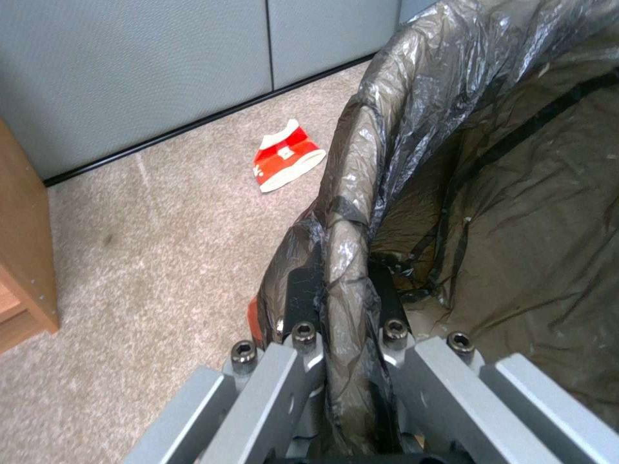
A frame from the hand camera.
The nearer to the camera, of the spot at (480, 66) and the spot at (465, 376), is the spot at (465, 376).
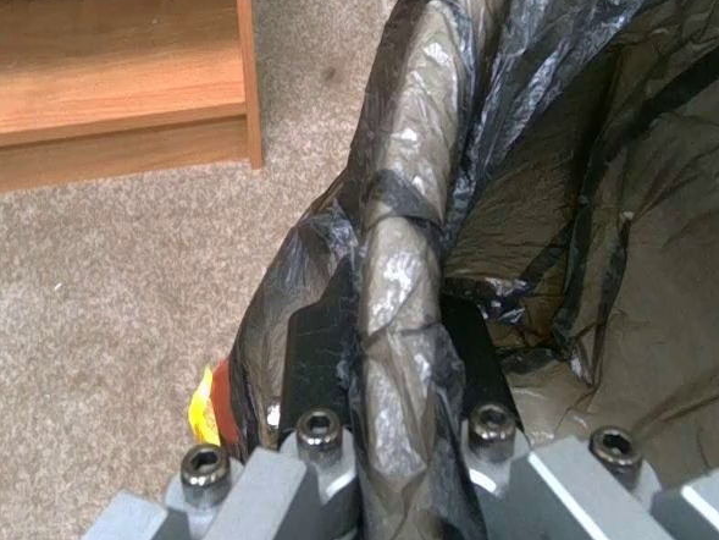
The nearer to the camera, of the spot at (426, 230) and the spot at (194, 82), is the spot at (426, 230).
